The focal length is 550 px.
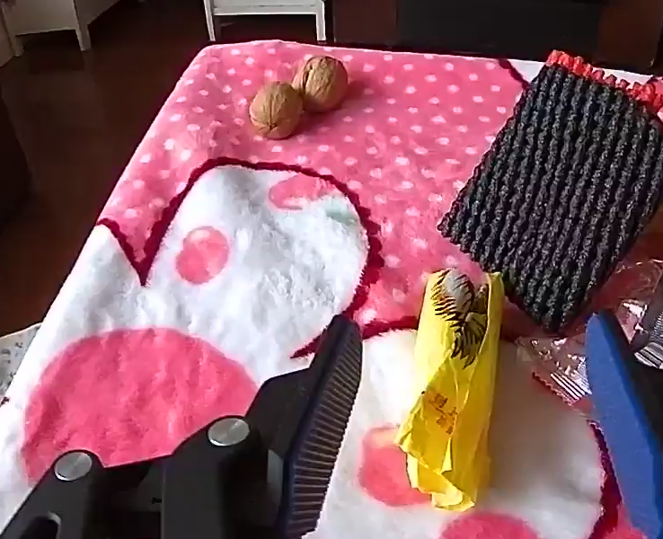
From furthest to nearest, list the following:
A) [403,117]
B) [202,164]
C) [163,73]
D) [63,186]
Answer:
[163,73], [63,186], [403,117], [202,164]

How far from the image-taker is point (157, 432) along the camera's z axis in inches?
7.95

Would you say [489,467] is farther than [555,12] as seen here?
No

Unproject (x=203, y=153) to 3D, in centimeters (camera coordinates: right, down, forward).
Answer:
(-7.4, -6.2, 30.3)

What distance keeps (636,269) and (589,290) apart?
26 millimetres

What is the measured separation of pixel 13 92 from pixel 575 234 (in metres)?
1.84

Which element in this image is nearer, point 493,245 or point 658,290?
point 658,290

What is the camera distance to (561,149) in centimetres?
20.7

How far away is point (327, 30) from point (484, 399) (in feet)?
4.78

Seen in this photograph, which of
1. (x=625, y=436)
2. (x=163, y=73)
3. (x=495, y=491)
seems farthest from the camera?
(x=163, y=73)

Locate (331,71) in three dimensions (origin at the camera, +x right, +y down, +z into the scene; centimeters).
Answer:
(-0.3, -12.0, 32.5)

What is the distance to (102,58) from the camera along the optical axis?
160.4 centimetres

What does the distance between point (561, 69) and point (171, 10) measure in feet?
6.34

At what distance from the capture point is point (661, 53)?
1199mm

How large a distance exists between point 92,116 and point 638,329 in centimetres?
147.0

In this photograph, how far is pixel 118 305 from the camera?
0.804 ft

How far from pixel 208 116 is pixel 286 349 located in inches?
6.80

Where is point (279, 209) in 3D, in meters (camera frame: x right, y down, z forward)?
(-0.027, -0.030, 0.282)

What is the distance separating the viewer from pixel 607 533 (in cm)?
15.4

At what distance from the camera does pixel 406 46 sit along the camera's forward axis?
1.38m

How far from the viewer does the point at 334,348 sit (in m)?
0.11

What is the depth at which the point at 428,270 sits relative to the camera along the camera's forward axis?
245mm

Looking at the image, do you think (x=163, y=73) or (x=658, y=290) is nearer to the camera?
(x=658, y=290)
